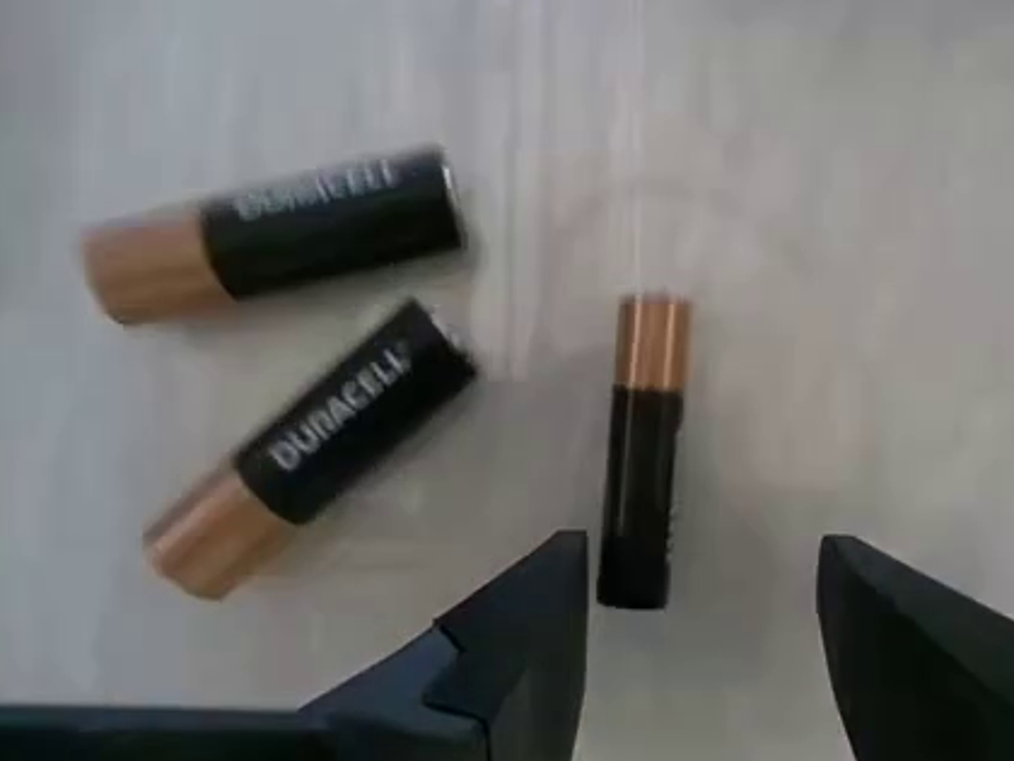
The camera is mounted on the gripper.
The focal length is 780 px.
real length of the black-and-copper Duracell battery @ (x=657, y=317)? roughly 4.4cm
